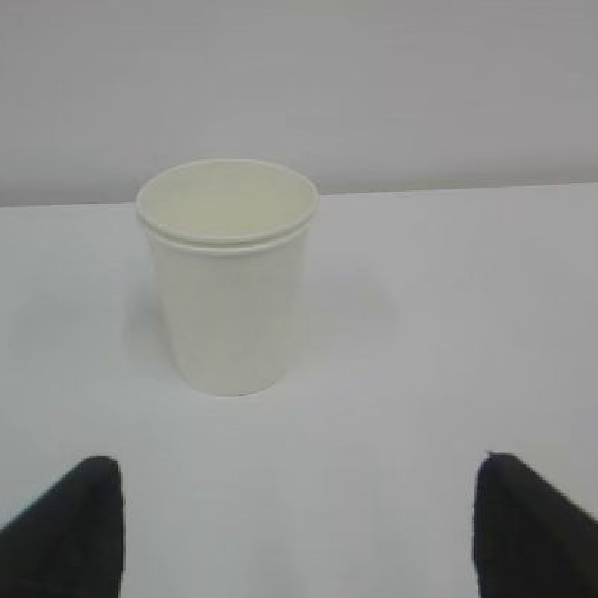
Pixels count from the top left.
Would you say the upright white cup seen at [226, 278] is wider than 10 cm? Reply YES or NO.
NO.

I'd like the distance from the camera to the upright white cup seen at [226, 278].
27.6 cm.

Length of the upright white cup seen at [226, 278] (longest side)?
10.1 cm.

